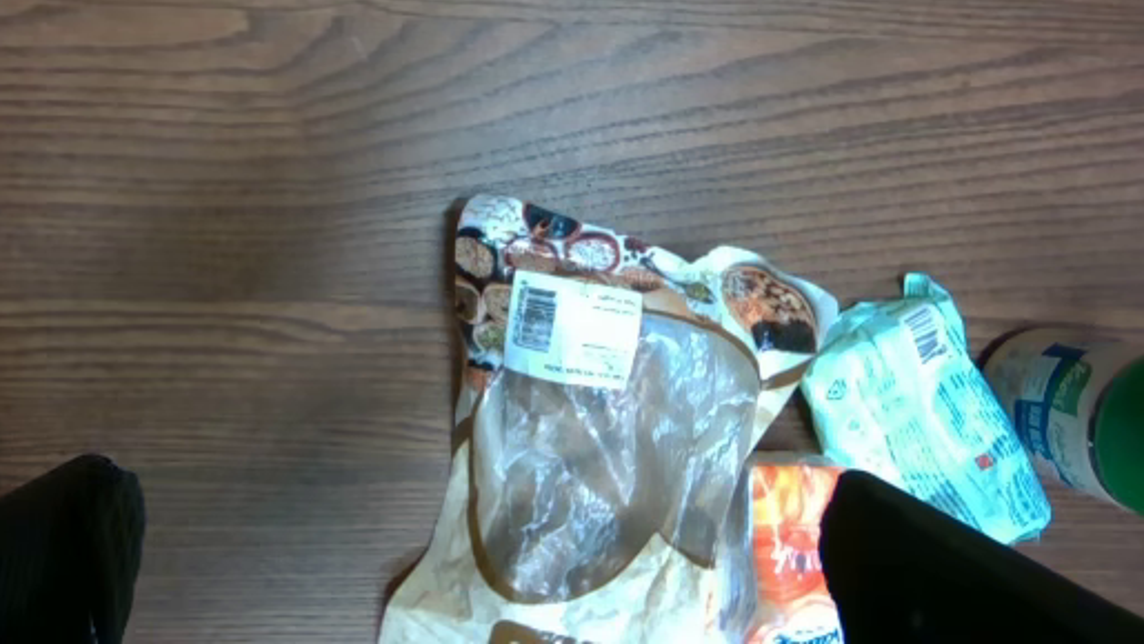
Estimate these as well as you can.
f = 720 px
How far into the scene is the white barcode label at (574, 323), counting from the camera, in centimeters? Approximately 27.0 cm
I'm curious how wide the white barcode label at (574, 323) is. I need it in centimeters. Approximately 4.8 cm
